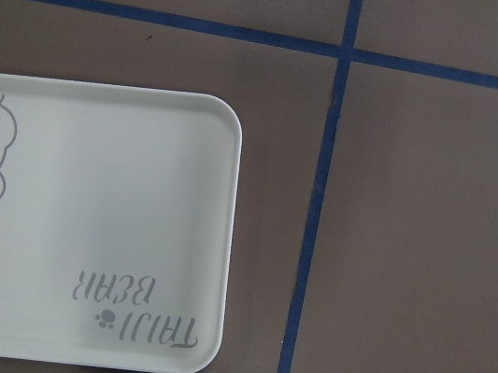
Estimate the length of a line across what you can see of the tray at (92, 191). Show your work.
Physical size ≈ 22.5 cm
Edges: (68, 362), (95, 84)
Size in the image = √((95 − 68)² + (362 − 84)²) = 279 px
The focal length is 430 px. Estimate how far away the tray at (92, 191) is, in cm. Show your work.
Depth = focal length × physical size / size in the image = 430 × 22.5 / 279 = 34.7 cm
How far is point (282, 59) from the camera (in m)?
0.351
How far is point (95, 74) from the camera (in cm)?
34.9
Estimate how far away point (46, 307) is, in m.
0.351
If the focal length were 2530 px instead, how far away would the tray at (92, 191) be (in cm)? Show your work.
Depth = focal length × physical size / size in the image = 2530 × 22.5 / 279 = 204.0 cm
